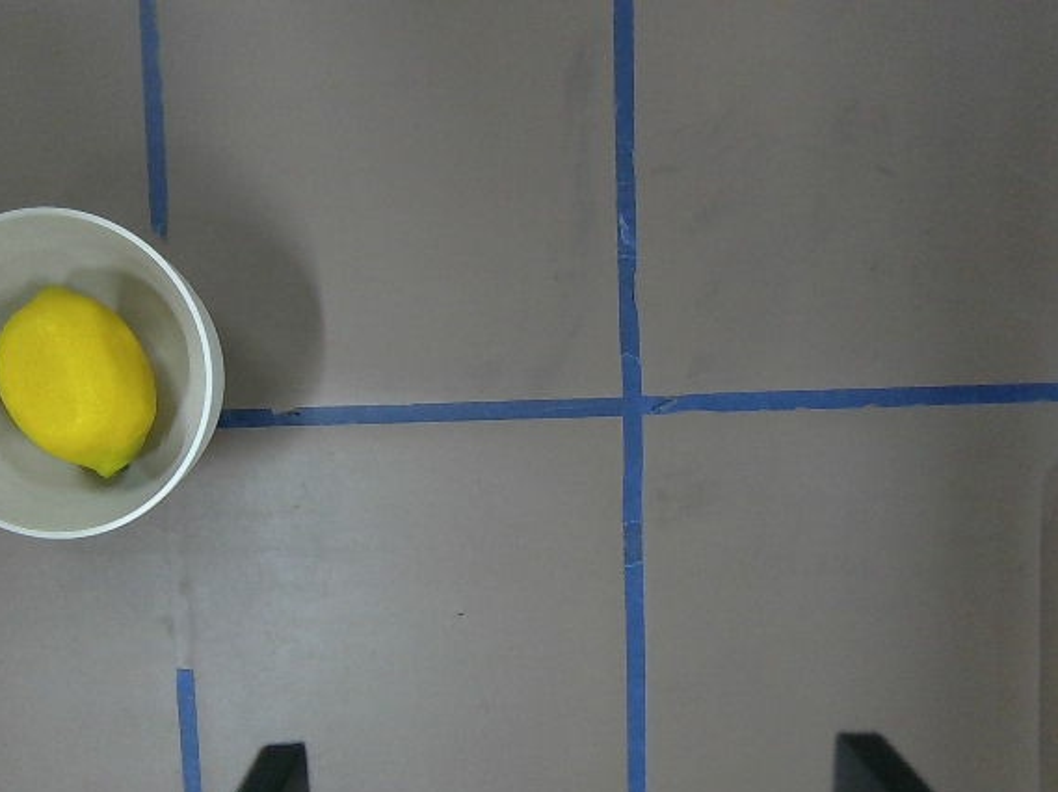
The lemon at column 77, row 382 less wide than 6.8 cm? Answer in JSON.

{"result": false}

